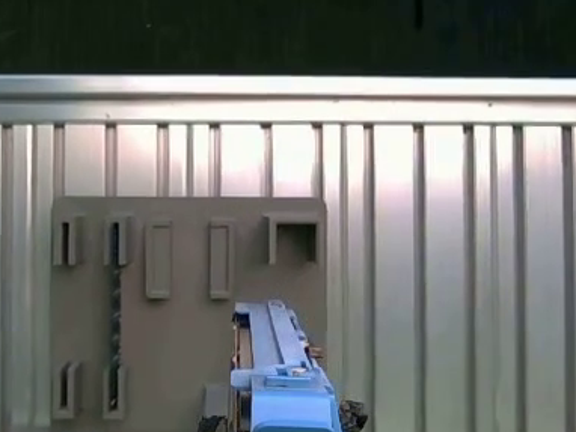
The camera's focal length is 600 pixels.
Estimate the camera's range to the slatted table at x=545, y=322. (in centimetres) 48.5 cm.
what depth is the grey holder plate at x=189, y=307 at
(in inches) 17.5 in.
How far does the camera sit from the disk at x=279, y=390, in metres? 0.139 m.
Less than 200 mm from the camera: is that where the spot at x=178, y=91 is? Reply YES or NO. NO.
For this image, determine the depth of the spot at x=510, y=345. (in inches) 19.0 in.
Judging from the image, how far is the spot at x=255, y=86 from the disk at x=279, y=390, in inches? 13.7 in.
